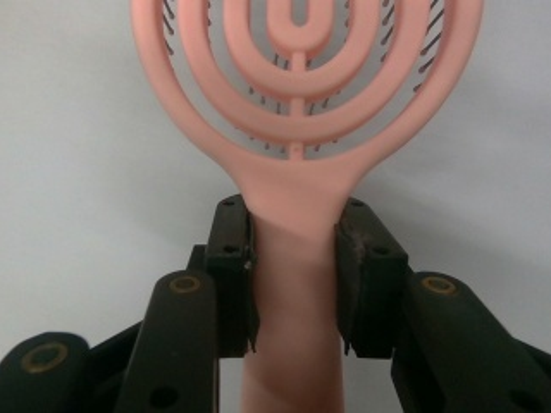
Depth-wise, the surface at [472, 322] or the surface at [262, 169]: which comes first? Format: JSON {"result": "surface at [472, 322]"}
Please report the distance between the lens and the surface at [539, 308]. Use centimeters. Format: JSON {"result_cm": 13.5}
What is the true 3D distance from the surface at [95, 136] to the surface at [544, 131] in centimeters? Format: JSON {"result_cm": 17.4}
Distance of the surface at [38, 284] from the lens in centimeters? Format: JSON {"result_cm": 13.6}
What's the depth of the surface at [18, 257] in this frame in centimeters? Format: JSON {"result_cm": 13.8}
